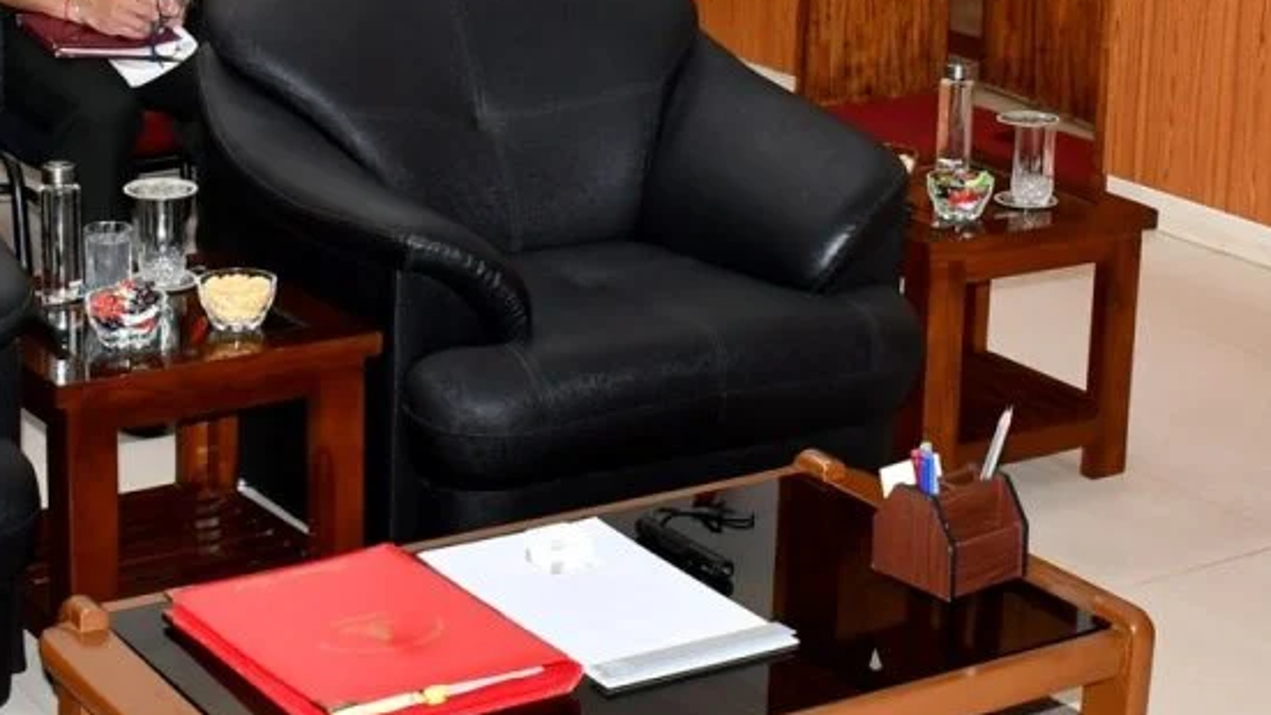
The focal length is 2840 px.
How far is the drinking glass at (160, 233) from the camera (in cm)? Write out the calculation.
Endpoints: (161, 171), (161, 292)
Physical size ≈ 16.8 cm
Size in the image = 292 - 171 = 121 px
Depth = focal length · physical size / size in the image = 2840 · 16.8 / 121 = 394.3 cm
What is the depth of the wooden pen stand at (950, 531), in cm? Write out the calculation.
Endpoints: (871, 538), (1028, 538)
Physical size ≈ 17.2 cm
Size in the image = 1028 - 871 = 157 px
Depth = focal length · physical size / size in the image = 2840 · 17.2 / 157 = 311.1 cm
